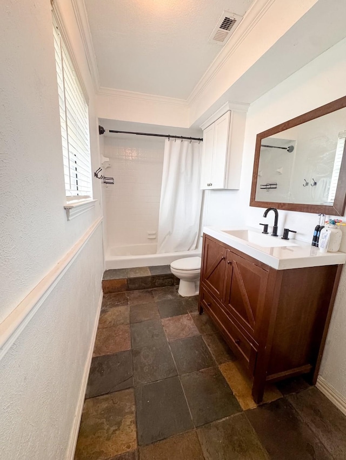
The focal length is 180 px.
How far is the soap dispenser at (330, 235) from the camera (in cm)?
105.4
